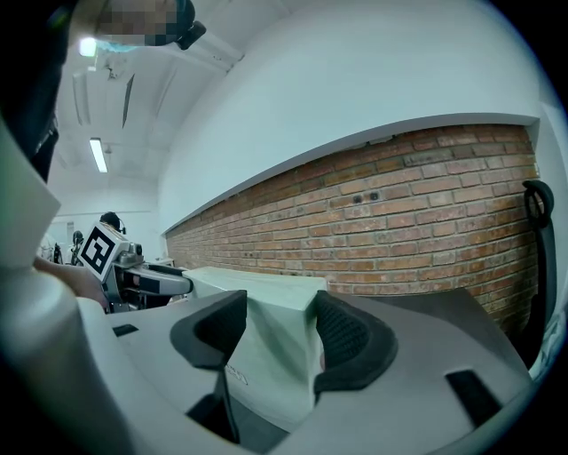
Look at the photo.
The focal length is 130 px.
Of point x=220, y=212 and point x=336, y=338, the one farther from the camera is point x=220, y=212.
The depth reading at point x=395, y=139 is 41.6 centimetres.
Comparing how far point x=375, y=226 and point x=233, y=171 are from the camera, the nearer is point x=375, y=226.
